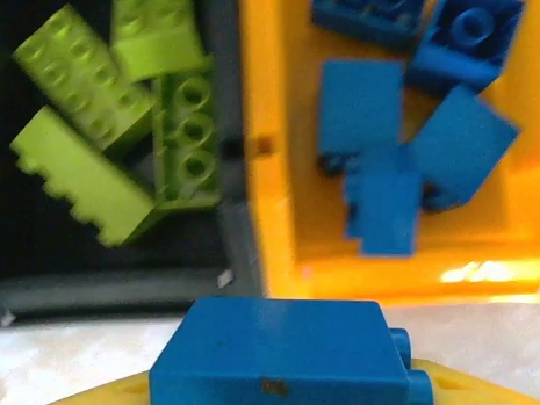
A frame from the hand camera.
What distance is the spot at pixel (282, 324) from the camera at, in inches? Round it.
3
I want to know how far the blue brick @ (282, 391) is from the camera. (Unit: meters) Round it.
0.06
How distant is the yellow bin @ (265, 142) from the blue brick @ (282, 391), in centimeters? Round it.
9
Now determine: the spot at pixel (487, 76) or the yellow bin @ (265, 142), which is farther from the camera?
spot at pixel (487, 76)
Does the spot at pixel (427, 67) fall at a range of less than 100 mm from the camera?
No.
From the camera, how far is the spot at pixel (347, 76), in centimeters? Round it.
18
